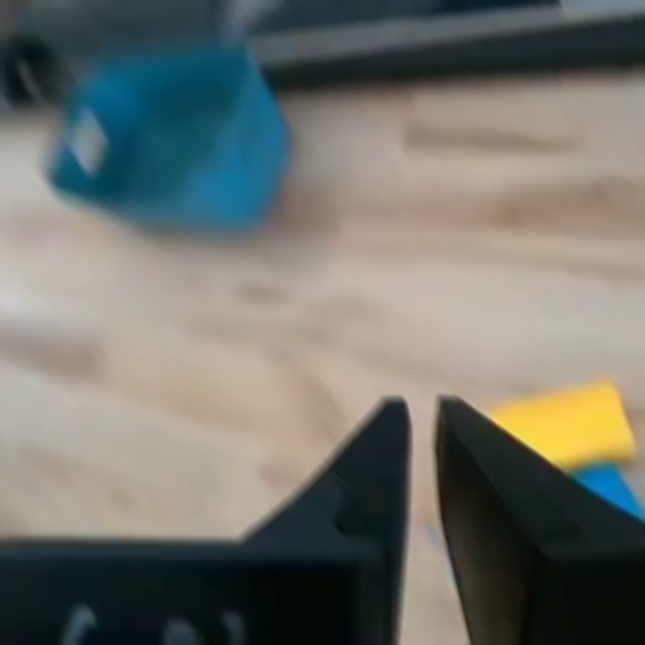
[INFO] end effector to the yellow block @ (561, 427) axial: 100 mm
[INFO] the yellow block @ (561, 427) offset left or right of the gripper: 64 mm to the right
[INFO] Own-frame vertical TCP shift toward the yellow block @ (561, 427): down
